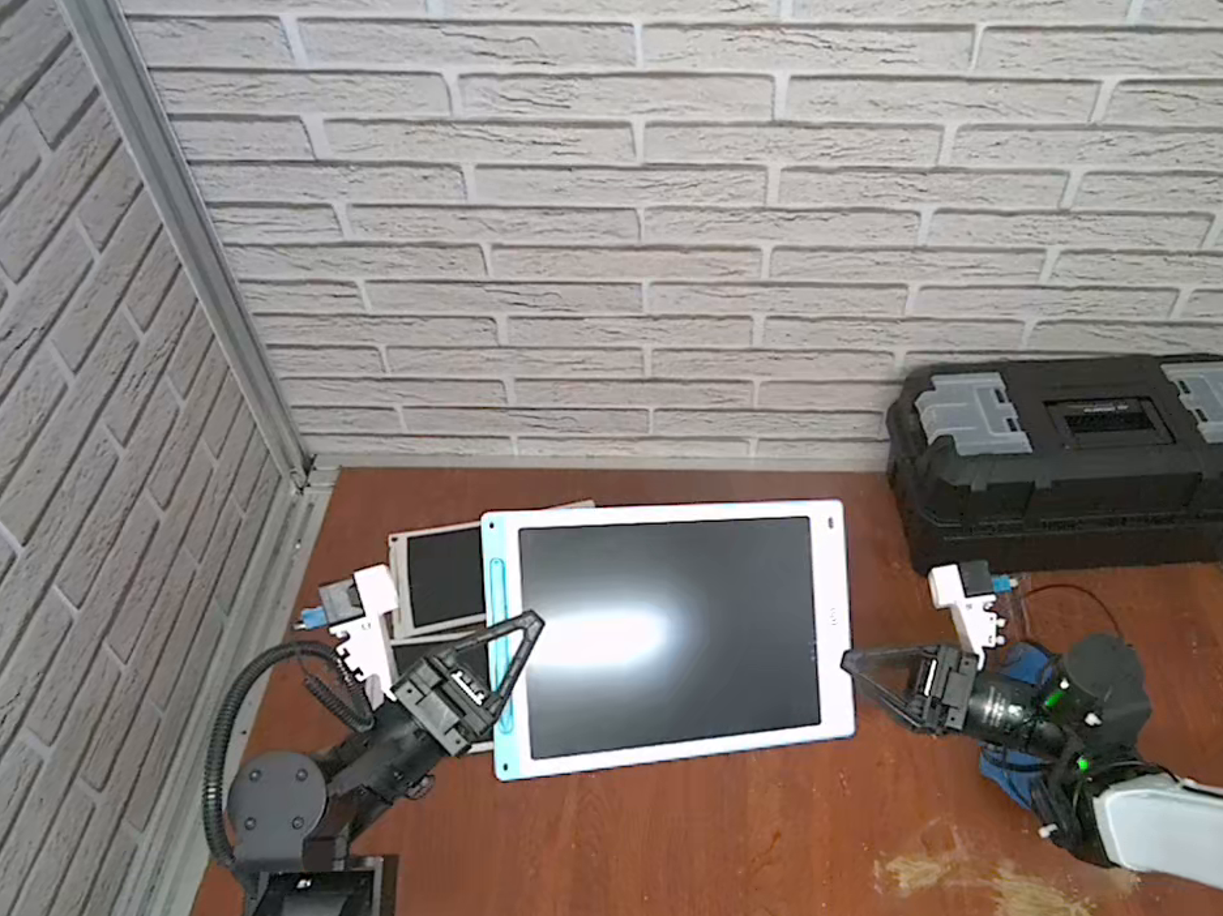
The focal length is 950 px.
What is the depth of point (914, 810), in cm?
93.4
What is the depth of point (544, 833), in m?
0.92
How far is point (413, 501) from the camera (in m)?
1.20
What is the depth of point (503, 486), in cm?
121.2
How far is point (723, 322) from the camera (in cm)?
111.3
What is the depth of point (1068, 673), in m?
0.68
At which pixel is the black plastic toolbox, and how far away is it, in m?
(997, 466), 0.994 m
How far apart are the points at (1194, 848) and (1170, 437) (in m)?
0.56
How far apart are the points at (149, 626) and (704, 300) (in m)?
0.68
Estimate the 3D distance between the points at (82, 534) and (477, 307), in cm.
47.1
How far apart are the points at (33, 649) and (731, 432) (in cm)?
78.3
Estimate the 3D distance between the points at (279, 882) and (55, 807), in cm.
34.5
